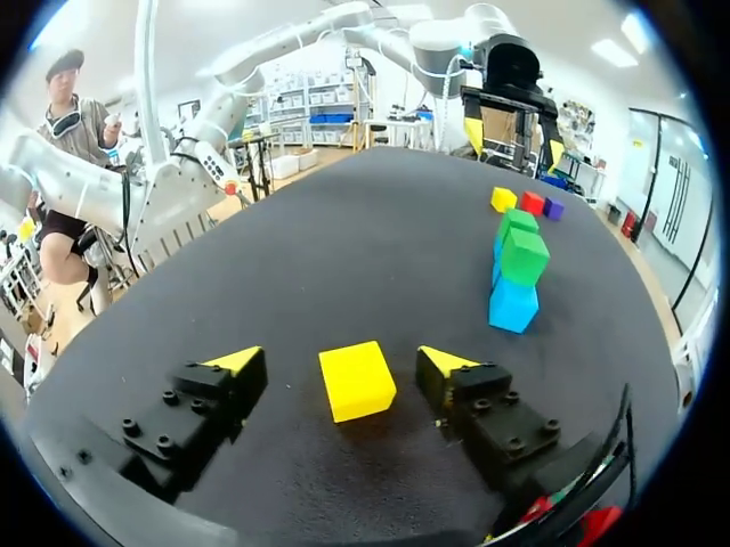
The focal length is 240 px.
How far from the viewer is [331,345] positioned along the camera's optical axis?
0.485 ft

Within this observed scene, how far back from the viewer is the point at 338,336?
0.154m

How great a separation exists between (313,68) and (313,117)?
110.2 centimetres

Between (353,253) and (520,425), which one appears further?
(353,253)

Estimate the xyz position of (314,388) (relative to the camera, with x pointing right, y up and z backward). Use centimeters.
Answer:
(-2.0, -7.0, -12.4)

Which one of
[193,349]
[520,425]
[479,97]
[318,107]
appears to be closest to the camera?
[520,425]

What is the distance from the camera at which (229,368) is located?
0.075 meters

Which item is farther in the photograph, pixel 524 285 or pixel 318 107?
pixel 318 107

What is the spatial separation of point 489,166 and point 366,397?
67.0 cm

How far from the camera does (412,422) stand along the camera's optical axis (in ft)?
0.345

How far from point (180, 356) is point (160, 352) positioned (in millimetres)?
23

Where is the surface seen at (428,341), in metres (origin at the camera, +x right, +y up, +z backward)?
(0.052, -0.050, -0.148)

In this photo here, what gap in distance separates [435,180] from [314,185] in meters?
0.221

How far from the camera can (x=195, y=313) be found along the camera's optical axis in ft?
0.549

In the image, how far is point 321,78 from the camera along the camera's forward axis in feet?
11.870

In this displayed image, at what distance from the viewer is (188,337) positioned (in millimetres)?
148

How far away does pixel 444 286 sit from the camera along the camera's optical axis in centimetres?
18.9

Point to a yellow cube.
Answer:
(356, 382)
